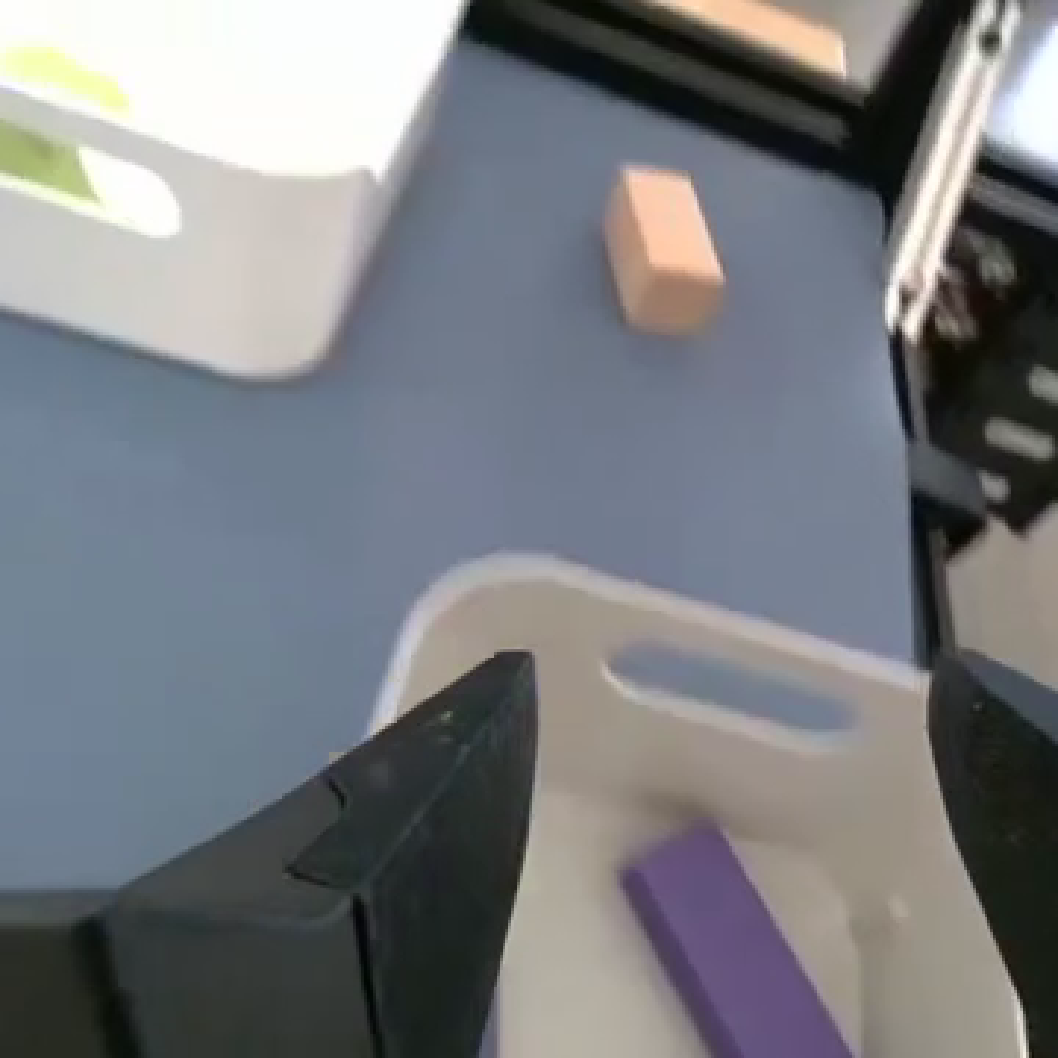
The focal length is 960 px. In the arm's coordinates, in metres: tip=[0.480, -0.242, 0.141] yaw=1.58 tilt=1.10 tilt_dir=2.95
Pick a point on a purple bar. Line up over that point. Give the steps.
Purple bar: at (727, 936)
Where the gripper would land: (468, 1005)
Gap right in the picture: about 0.051 m
Gap up in the picture: about 0.014 m
Picture right, in the arm's axes = (cos(yaw), sin(yaw)) = (cos(1.58), sin(1.58)) = (-0.009, 1.000)
Picture up, in the arm's axes = (-sin(yaw), cos(yaw)) = (-1.000, -0.009)
Move = gap right * picture right + gap up * picture up = 0.051 * (-0.009, 1.000) + 0.014 * (-1.000, -0.009) = (-0.014, 0.051) m
Goal = tip + move = (0.480, -0.242) + (-0.014, 0.051) = (0.466, -0.191) m
Distance to move = sqrt((-0.014)^2 + 0.051^2) = 0.053 m
Lined up already (within 0.02 m)? 0.053 >= 0.02, so no
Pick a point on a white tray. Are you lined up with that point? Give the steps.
White tray: at (224, 204)
Where the gripper would land: (468, 1005)
Gap right in the picture: about -0.095 m
Gap up in the picture: about 0.153 m
Picture right, in the arm's axes = (cos(yaw), sin(yaw)) = (cos(1.58), sin(1.58)) = (-0.009, 1.000)
Picture up, in the arm's axes = (-sin(yaw), cos(yaw)) = (-1.000, -0.009)
Move = gap right * picture right + gap up * picture up = -0.095 * (-0.009, 1.000) + 0.153 * (-1.000, -0.009) = (-0.152, -0.096) m
Goal = tip + move = (0.480, -0.242) + (-0.152, -0.096) = (0.328, -0.338) m
Distance to move = sqrt((-0.152)^2 + (-0.096)^2) = 0.180 m
Lined up (within 0.02 m)? 0.180 >= 0.02, so no
